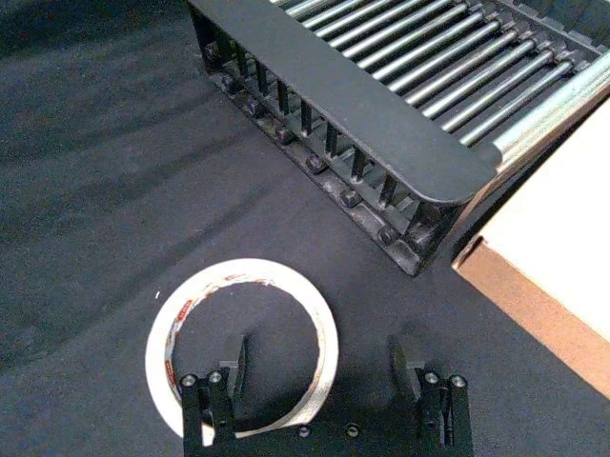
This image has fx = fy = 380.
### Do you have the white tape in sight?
yes

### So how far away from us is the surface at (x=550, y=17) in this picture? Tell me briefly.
Around 286 mm.

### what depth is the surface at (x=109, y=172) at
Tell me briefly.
Around 250 mm.

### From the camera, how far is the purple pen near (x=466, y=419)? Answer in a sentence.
I can't see the purple pen here.

